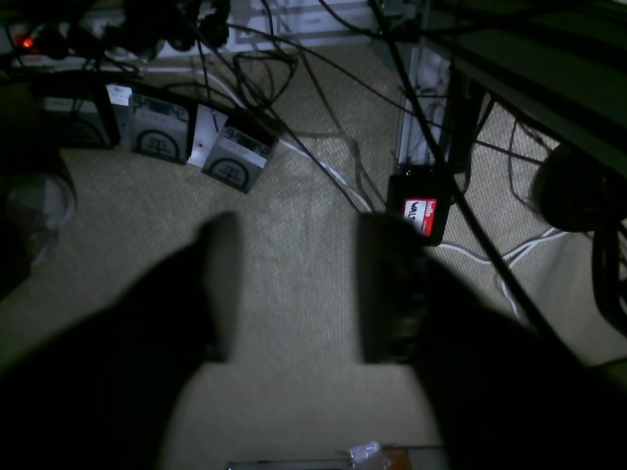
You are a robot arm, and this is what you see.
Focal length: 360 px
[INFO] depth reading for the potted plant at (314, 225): Not in view
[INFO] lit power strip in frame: Yes
